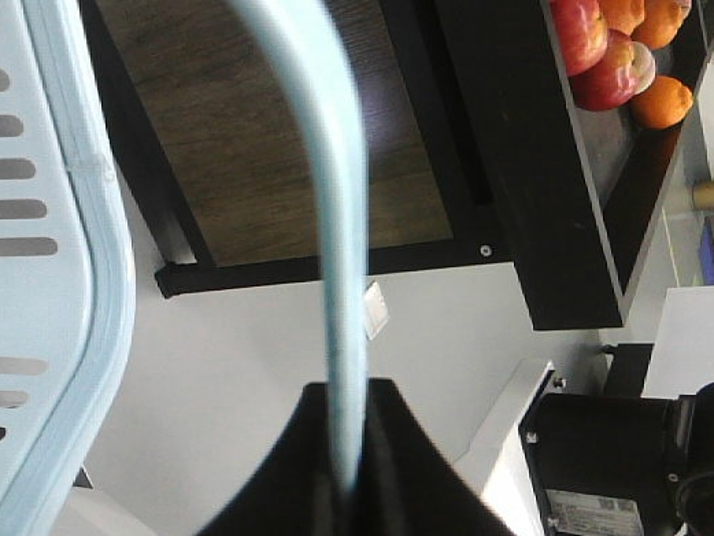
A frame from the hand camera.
The surface at (411, 33) from the surface at (484, 128), distance?

Approximately 13.8 cm.

What depth does the camera see the surface at (81, 237) at?

Approximately 26.5 cm.

How much farther away does the surface at (162, 296) sit than the surface at (609, 4)?

Approximately 37.4 cm.

How far does the surface at (81, 237) sit from the surface at (387, 217)?

Approximately 62.5 cm.

Verify: the surface at (243, 495) has smaller depth from the camera than the surface at (484, 128). Reply YES or NO.

YES.

How far apart, point to point, are the surface at (162, 296) and the surface at (609, 4)?

Approximately 83.0 cm.

The surface at (411, 33) — depth?

Approximately 72.9 cm.

